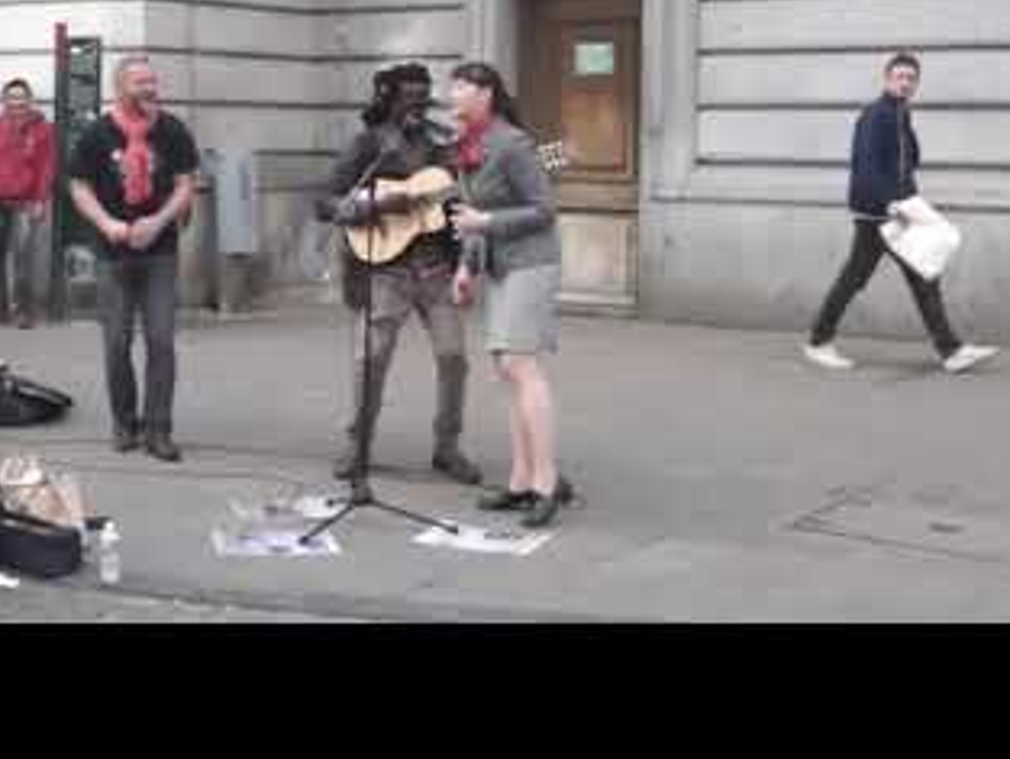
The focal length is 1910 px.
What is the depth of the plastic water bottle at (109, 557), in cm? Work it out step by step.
Edges: (111, 521), (109, 585)
True span ≈ 23.2 cm
Span in pixels = √((111 - 109)² + (585 - 521)²) = 64 px
Distance from the camera = focal length · true span / span in pixels = 1910 · 23.2 / 64 = 692.4 cm
